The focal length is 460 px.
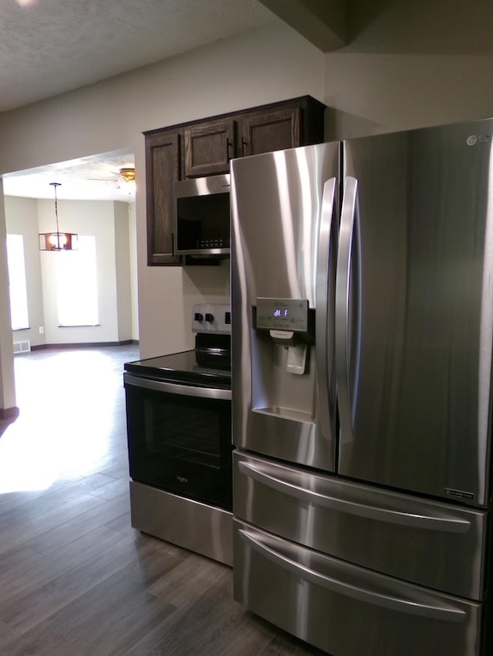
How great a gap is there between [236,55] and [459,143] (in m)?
1.98

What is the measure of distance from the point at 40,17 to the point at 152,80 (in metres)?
0.78

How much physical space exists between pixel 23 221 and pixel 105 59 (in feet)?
20.2

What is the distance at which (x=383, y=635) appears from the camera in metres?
1.57

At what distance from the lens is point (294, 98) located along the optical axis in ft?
7.98

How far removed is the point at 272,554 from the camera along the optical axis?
1.82 meters

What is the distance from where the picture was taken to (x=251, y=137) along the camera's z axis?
250cm

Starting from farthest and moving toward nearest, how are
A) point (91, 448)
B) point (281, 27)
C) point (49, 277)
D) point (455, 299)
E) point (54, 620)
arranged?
point (49, 277) > point (91, 448) > point (281, 27) > point (54, 620) > point (455, 299)

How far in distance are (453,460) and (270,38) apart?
2458 mm

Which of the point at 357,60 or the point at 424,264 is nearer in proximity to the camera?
the point at 424,264

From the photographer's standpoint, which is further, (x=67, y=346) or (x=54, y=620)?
(x=67, y=346)

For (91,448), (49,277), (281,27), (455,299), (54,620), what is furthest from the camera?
(49,277)

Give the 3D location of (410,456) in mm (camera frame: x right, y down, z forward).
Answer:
(521, 408, 1472)

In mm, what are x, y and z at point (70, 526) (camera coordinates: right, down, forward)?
(-1032, 1165, 2740)

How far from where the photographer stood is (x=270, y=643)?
1.86m

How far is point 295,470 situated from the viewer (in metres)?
1.74

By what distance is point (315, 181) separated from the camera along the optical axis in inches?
61.9

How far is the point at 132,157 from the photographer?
4644 millimetres

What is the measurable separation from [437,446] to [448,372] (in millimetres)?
235

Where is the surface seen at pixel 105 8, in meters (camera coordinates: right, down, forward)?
(-0.76, -1.73, 2.51)

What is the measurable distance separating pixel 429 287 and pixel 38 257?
866cm

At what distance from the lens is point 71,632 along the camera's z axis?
194 centimetres

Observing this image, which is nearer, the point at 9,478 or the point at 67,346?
the point at 9,478
